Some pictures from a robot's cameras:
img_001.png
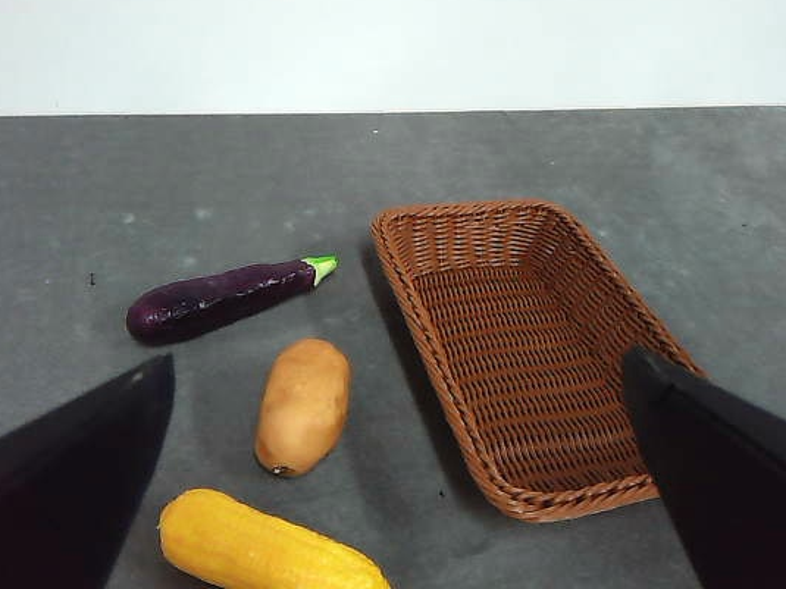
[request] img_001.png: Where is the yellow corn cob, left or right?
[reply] Left
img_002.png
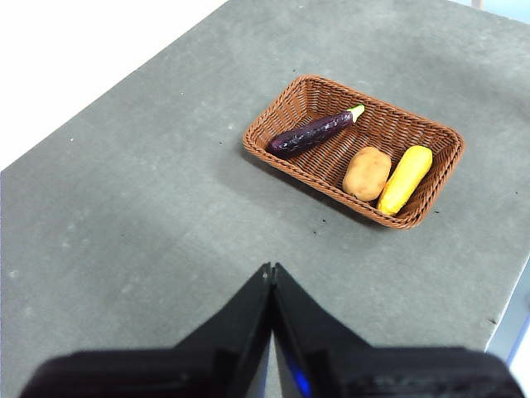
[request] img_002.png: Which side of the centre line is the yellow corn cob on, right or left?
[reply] Right
